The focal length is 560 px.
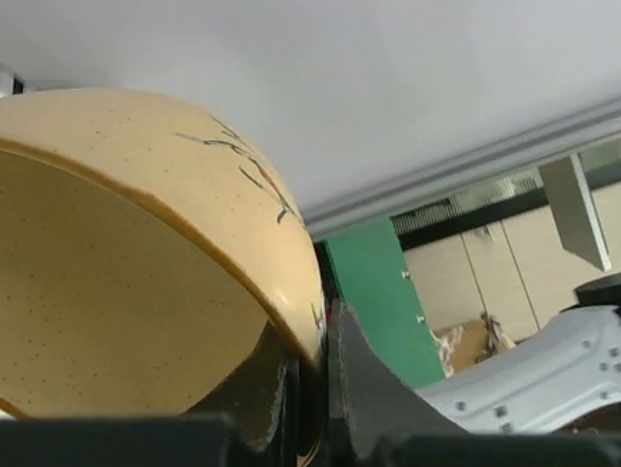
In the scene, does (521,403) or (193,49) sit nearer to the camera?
(521,403)

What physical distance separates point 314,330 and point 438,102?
1.523 feet

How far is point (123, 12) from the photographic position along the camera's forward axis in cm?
38.5

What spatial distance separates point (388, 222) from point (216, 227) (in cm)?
91.1

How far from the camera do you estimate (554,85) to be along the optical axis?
535mm

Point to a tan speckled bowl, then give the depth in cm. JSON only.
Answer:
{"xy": [72, 281], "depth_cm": 16.2}

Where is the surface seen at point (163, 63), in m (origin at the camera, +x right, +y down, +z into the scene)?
(-0.113, -0.130, 0.434)

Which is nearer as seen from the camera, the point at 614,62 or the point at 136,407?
the point at 136,407

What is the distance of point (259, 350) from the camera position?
0.106m

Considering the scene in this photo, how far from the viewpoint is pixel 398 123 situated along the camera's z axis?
0.553 m

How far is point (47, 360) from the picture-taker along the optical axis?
16.3 cm

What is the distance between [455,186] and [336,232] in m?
0.149

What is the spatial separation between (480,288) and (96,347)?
3.448 meters

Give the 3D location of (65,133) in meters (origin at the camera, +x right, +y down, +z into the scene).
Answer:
(-0.041, -0.017, 0.094)

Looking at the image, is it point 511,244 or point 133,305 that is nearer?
point 133,305

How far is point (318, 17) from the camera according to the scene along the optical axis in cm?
41.8

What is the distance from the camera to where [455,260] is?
3.640 m

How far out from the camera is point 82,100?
108 millimetres
